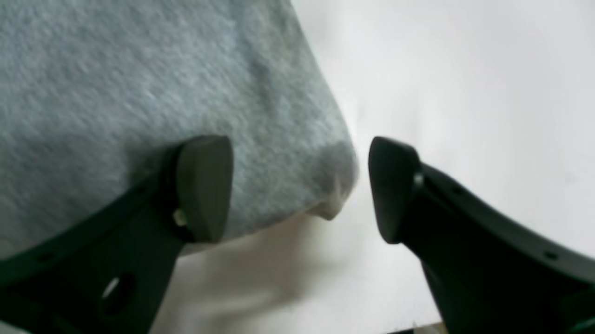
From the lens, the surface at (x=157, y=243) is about 0.071 m away.
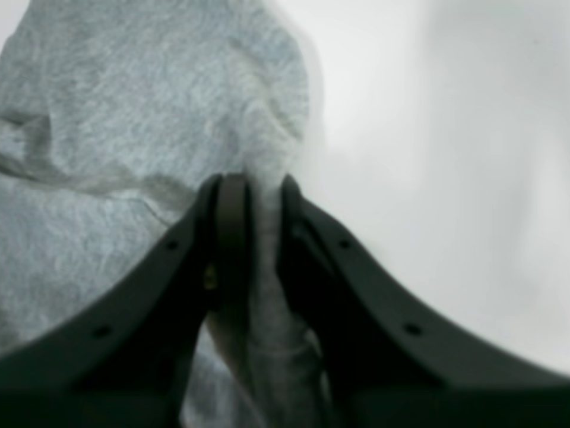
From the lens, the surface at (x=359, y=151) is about 0.117 m away.
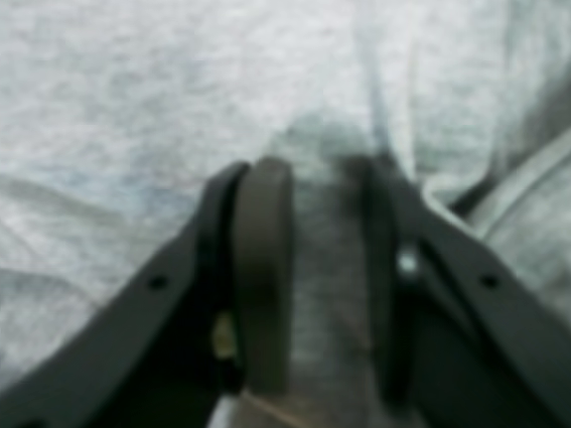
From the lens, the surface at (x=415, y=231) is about 0.085 m away.
